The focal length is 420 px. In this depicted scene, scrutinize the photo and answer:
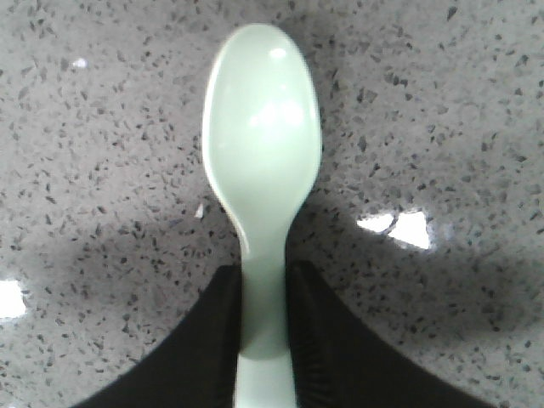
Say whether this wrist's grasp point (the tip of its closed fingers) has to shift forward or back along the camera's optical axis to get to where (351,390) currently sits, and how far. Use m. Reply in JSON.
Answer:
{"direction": "back", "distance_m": 0.058}

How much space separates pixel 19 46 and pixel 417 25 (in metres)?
0.12

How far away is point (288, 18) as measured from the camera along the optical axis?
0.403 ft

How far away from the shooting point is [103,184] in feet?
0.43

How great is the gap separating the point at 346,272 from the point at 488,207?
1.78 inches

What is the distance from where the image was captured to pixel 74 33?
5.03 inches

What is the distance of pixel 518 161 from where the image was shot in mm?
122

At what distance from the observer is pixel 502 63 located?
0.12m

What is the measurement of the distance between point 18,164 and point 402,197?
119 mm

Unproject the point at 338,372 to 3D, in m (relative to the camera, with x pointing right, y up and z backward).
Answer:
(0.012, -0.030, -0.068)

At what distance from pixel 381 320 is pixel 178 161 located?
0.08 metres

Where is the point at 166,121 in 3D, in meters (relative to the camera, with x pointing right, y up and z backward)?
(-0.029, 0.020, -0.127)

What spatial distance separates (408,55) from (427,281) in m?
0.07

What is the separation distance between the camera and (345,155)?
126mm

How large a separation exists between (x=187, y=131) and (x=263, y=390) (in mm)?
77

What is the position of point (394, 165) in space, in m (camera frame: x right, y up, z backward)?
(0.039, 0.006, -0.125)

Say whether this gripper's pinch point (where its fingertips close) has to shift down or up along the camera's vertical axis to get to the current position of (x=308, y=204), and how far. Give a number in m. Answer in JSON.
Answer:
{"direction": "up", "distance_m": 0.025}

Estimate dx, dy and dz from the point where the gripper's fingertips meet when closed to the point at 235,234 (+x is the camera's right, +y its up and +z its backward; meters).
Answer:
(-0.009, 0.015, -0.009)

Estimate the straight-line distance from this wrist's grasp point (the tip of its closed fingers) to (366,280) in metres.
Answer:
0.03

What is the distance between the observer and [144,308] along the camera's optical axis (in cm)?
13.5

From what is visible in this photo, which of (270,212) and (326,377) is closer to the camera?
(326,377)

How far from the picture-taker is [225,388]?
78 mm

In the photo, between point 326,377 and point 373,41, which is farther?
point 373,41

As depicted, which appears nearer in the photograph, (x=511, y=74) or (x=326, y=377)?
(x=326, y=377)

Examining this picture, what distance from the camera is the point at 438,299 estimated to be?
128 millimetres
